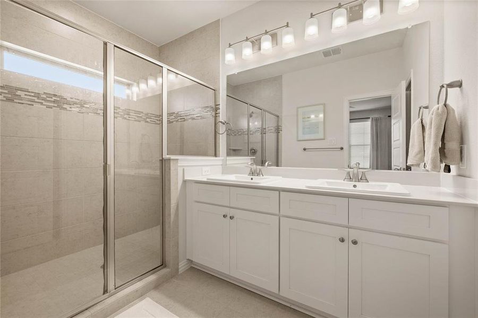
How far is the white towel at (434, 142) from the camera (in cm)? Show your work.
Opposite edges: (438, 104), (430, 171)
True size ~ 37.9 cm
Size in pixels = sqrt((438 - 430)**2 + (171 - 104)**2) = 67 px
Focal length ~ 210 px
Depth = focal length * true size / size in pixels = 210 * 37.9 / 67 = 118.8 cm
